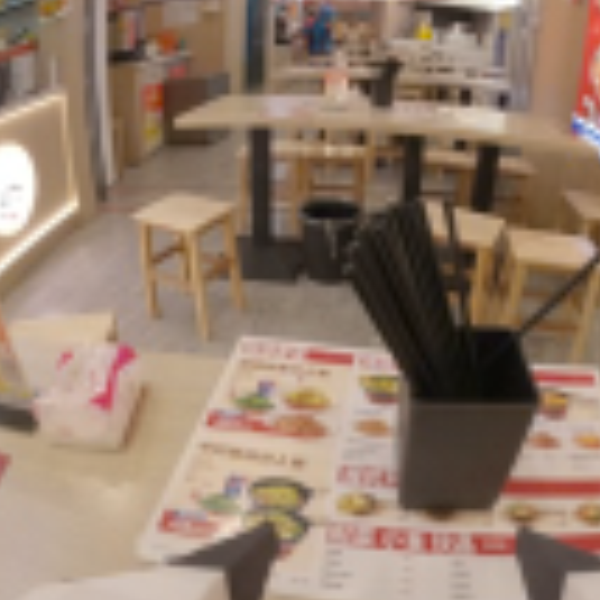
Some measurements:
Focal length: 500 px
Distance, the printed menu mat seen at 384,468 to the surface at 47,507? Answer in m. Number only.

0.31

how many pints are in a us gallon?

there are 8 pints in a us gallon.

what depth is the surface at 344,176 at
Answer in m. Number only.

3.49

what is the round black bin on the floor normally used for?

it's normally used for holding trash.

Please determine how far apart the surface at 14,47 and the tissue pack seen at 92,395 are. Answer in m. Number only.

2.77

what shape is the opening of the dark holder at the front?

roughly square

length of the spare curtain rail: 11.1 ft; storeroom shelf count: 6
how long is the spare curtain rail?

11.1 ft

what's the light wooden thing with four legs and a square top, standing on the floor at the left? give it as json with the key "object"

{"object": "stool"}

